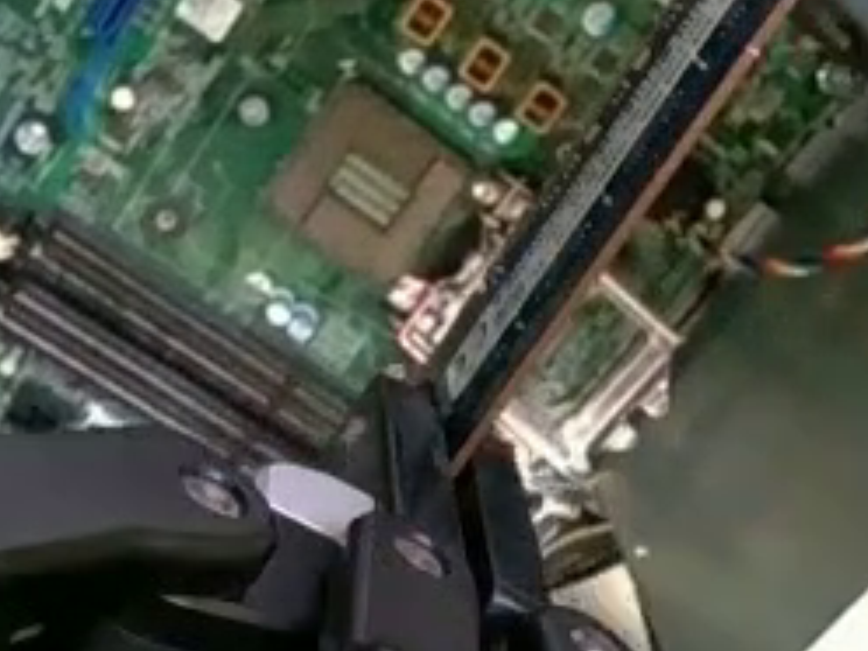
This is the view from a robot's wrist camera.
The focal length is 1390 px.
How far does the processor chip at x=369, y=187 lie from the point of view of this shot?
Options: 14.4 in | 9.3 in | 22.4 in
14.4 in
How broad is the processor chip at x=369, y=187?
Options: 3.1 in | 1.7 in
1.7 in
